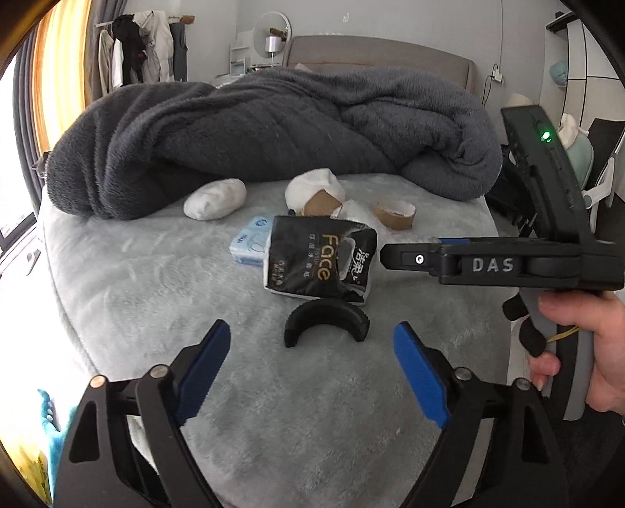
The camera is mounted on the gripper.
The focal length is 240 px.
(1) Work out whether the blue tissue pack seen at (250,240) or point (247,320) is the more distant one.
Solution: The blue tissue pack seen at (250,240).
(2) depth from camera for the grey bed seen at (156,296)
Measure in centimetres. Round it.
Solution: 16 cm.
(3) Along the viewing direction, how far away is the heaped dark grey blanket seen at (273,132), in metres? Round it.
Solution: 0.31 m.
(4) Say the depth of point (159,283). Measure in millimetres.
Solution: 171 mm.
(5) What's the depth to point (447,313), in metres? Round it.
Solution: 0.16 m.
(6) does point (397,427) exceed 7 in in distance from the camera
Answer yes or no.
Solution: No.
